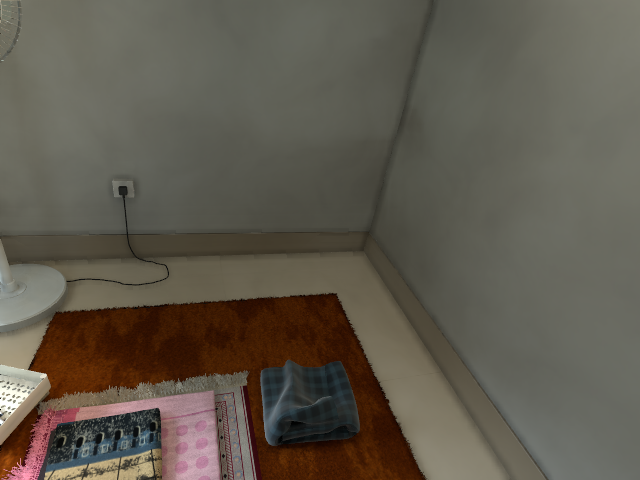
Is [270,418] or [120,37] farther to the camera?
[120,37]

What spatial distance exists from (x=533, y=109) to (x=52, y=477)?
1.806 meters

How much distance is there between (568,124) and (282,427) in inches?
50.40

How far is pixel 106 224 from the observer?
6.113 ft

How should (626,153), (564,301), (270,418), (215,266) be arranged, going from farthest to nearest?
(215,266), (270,418), (564,301), (626,153)

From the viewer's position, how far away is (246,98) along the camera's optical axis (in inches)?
67.95

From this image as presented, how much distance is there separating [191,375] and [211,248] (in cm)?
79.1

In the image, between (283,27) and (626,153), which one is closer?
(626,153)

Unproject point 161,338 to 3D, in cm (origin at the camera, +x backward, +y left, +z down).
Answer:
(-158.6, 65.1, 40.5)

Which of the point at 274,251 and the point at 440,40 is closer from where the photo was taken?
the point at 440,40

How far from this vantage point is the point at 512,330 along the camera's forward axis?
134.1 cm

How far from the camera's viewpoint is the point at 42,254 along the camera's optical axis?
1.842m

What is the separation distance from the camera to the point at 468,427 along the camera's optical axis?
1.489 m

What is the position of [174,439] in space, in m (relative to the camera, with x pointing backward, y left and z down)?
(-1.239, 0.467, 0.641)

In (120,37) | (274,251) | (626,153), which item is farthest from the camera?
(274,251)

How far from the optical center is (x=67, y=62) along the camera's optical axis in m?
1.467

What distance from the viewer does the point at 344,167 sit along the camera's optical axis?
6.777ft

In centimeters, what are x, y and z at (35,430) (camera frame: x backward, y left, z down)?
(-119.2, 87.9, 58.8)

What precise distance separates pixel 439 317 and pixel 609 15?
3.931 ft

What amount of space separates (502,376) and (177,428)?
3.736 feet

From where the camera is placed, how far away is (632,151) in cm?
97.3

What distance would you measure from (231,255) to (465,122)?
1.357m

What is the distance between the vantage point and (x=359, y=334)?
1.809 meters
